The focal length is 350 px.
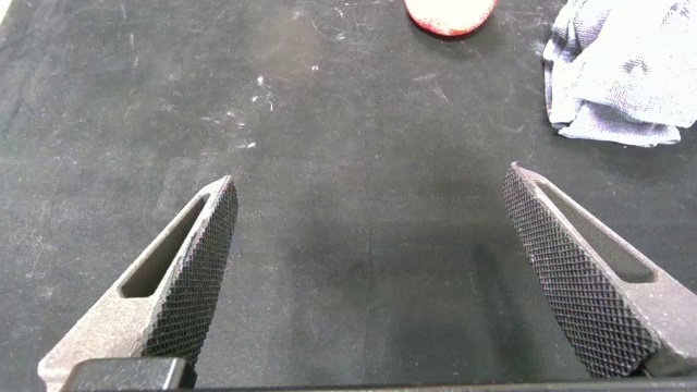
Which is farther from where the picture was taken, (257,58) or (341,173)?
(257,58)

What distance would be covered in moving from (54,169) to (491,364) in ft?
0.922

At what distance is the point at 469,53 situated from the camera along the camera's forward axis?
264mm

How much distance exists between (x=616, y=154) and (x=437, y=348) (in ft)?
0.580

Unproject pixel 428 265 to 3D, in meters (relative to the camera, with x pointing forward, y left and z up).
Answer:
(0.198, -0.049, -0.040)

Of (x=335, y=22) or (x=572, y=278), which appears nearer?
(x=572, y=278)

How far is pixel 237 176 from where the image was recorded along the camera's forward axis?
0.716ft

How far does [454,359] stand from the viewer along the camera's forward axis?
0.585 ft

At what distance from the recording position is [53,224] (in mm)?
206

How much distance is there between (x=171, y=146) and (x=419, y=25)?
0.206m

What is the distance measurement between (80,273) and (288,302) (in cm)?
11.8

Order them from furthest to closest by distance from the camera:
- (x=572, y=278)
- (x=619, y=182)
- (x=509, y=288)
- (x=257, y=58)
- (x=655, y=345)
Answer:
(x=257, y=58), (x=619, y=182), (x=509, y=288), (x=572, y=278), (x=655, y=345)

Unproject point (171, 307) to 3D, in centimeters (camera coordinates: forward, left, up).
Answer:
(7.7, 3.8, -2.5)

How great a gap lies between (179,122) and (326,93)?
0.335 feet

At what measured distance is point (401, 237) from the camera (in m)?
0.204

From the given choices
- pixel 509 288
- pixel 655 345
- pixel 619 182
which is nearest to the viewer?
pixel 655 345

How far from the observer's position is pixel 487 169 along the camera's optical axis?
223mm

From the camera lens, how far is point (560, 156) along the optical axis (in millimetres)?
228

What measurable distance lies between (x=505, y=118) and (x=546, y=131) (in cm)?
2.8

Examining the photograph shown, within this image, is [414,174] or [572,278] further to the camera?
[414,174]

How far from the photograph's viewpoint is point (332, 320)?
0.608 ft

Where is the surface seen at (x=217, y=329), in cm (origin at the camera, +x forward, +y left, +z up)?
(18.3, 6.5, -7.0)

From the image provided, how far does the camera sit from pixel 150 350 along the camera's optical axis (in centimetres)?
6.8
